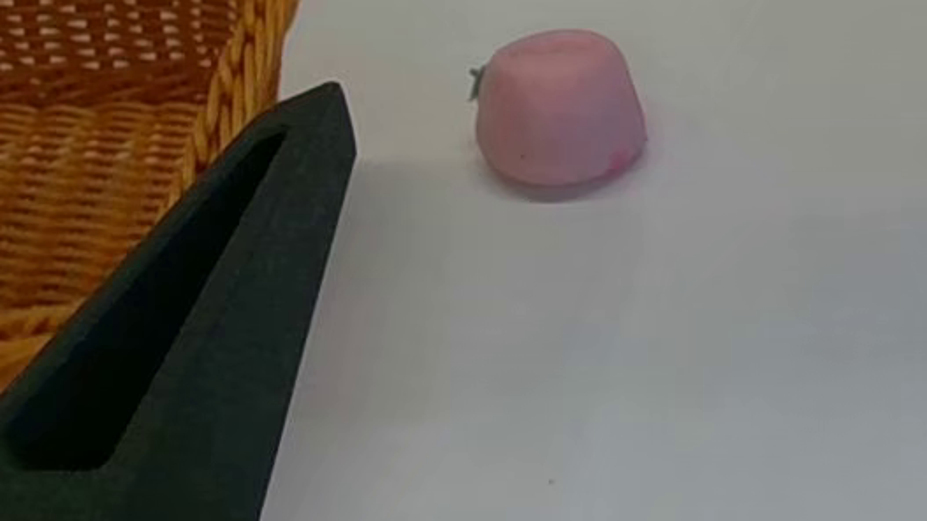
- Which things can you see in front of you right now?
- I can see a brown woven basket, a rounded pink object that looks like a toy fruit, a white surface and a dark gripper finger.
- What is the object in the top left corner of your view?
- A woven basket
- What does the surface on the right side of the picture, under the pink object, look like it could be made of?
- Smooth white board or paper
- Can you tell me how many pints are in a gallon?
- There are 8 pints in a gallon.
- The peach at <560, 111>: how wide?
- 6.4 centimetres.
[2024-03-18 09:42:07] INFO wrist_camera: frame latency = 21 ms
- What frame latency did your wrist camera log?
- The wrist camera logged a frame latency of 21 ms.
